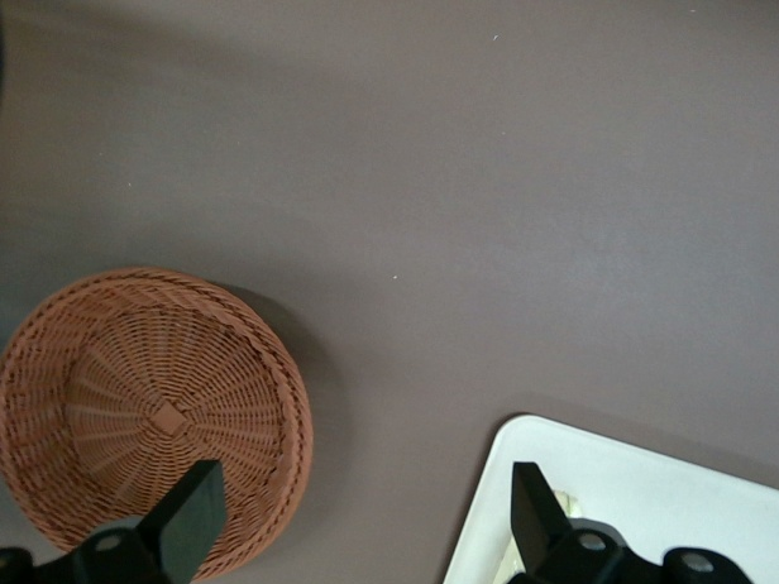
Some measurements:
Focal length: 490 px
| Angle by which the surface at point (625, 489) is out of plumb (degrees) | 90 |
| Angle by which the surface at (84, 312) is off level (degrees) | 57 |
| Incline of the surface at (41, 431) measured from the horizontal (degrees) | 58 |
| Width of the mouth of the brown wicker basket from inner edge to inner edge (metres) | 0.265 |
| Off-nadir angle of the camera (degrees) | 6 |
